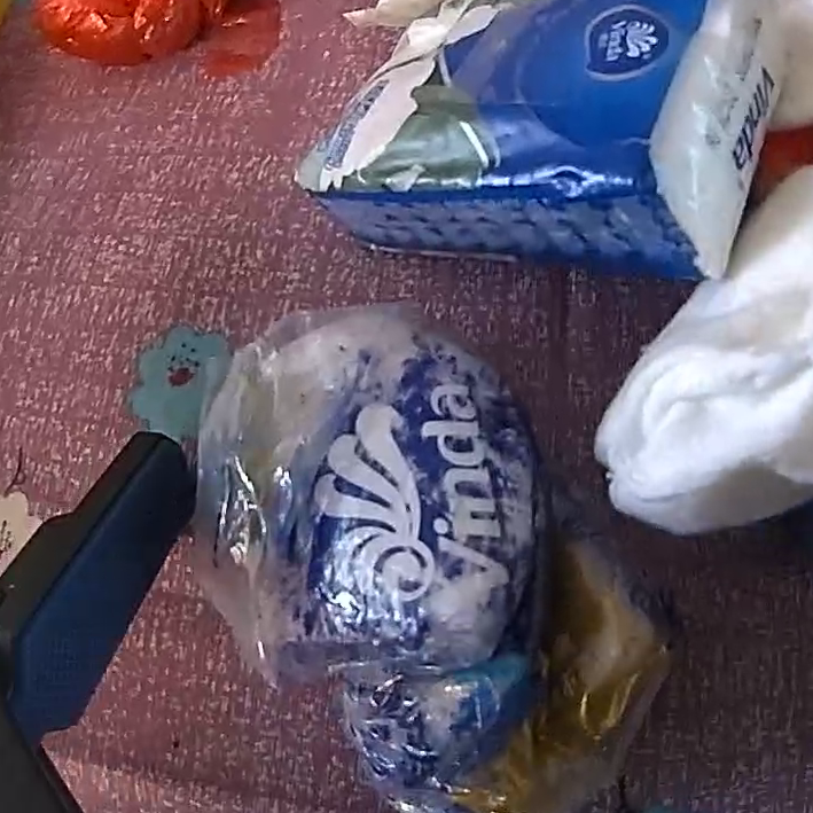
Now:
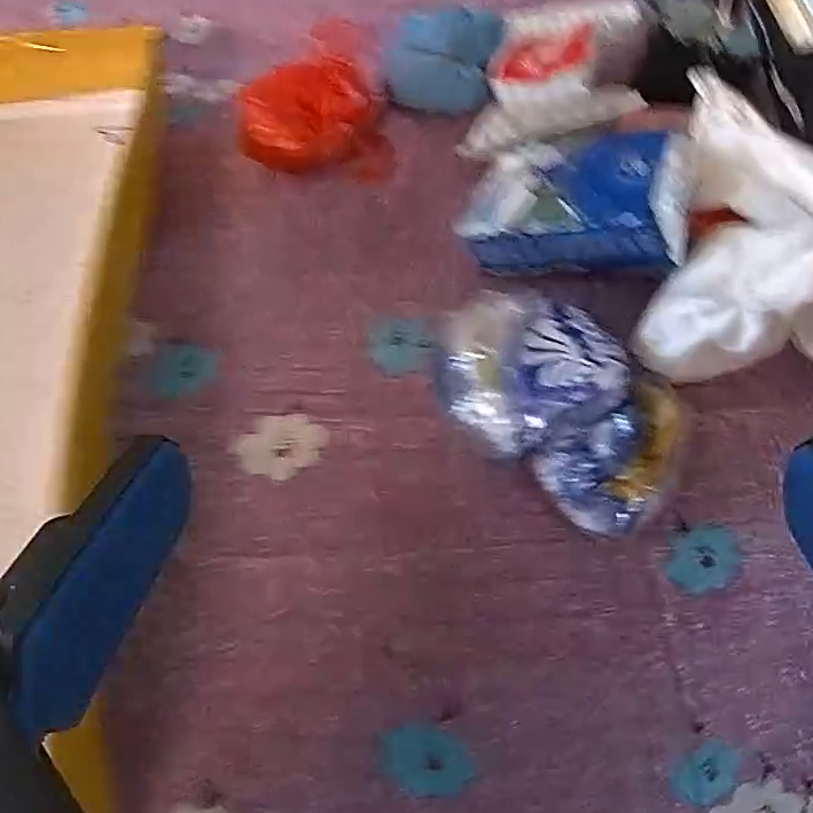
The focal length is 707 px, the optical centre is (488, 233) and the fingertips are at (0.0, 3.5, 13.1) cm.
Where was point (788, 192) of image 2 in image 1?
out of view
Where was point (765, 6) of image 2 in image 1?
out of view
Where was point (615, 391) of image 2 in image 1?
[473, 631]
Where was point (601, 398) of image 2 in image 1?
[442, 640]
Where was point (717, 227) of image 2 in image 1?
[808, 167]
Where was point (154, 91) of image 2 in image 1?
out of view
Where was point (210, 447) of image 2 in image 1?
out of view
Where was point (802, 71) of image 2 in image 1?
out of view
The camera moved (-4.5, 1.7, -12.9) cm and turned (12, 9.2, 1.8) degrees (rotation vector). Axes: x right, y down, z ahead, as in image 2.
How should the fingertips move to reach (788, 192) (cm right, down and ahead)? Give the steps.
In image 1: out of view, so can't triangulate
Depth ≈ 22.9 cm
Right of the camera ≈ 10.4 cm
Down from the camera ≈ -1.4 cm
Offset = (right, down, depth) - fingertips = (10.4, -1.4, 22.9) - (0.0, 3.5, 13.1) = (10.4, -4.9, 9.8) cm
Would the fingertips close on that exact spot? no
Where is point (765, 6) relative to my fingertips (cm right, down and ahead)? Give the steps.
In image 1: out of view, so can't triangulate
Depth ≈ 25.3 cm
Right of the camera ≈ 10.9 cm
Down from the camera ≈ -9.0 cm
Offset = (right, down, depth) - fingertips = (10.9, -9.0, 25.3) - (0.0, 3.5, 13.1) = (10.9, -12.5, 12.2) cm
Would the fingertips close on that exact spot? no
